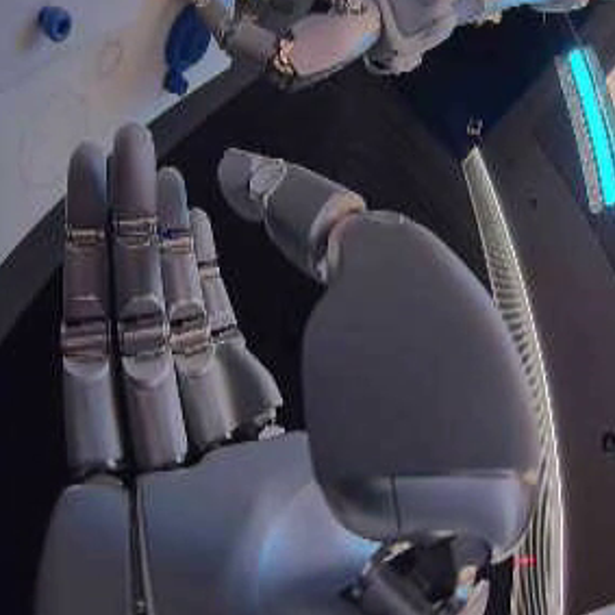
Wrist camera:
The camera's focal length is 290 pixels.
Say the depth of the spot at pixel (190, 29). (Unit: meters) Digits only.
0.201
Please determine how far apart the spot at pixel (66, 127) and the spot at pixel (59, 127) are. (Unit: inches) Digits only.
0.3
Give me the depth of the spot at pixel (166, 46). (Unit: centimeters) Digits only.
20.0
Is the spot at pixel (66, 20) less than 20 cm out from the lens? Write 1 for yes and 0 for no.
1
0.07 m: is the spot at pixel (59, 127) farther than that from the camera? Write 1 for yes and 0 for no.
1
